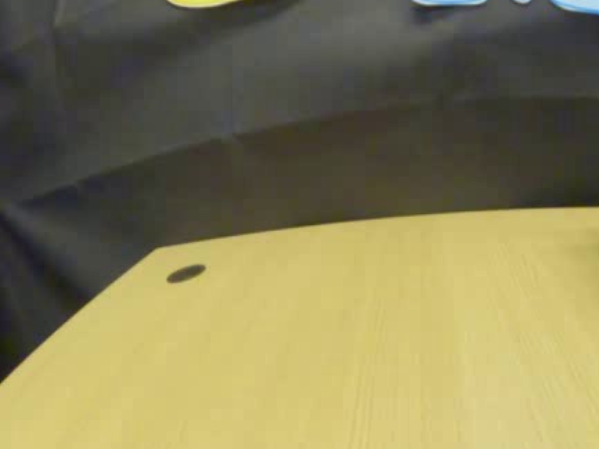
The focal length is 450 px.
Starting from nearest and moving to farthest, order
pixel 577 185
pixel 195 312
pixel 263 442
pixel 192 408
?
pixel 263 442
pixel 192 408
pixel 195 312
pixel 577 185

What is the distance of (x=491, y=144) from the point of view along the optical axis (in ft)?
2.023

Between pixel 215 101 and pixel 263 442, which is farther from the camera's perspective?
pixel 215 101

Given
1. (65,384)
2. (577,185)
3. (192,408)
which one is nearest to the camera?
(192,408)

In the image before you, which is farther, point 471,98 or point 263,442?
point 471,98

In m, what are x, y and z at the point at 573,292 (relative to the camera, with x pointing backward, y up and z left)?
(-0.348, -0.061, -0.251)

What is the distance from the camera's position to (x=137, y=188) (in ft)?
2.602

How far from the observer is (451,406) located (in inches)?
9.43

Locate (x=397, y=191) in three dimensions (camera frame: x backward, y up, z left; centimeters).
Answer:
(-67.8, 6.1, -14.9)

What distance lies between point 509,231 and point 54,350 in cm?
60.5

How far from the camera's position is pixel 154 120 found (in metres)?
0.741

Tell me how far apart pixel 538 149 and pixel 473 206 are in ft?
0.479

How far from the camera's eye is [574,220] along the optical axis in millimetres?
542

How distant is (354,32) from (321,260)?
1.295 ft

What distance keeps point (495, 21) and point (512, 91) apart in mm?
132

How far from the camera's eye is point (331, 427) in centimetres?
24.8

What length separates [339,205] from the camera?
710 mm

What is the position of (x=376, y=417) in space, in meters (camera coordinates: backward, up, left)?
(-0.247, -0.136, -0.045)

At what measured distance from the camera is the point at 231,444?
25.3cm

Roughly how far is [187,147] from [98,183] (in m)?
0.215

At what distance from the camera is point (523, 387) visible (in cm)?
24.0

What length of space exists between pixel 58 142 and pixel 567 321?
0.923m

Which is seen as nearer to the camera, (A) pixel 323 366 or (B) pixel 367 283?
(A) pixel 323 366
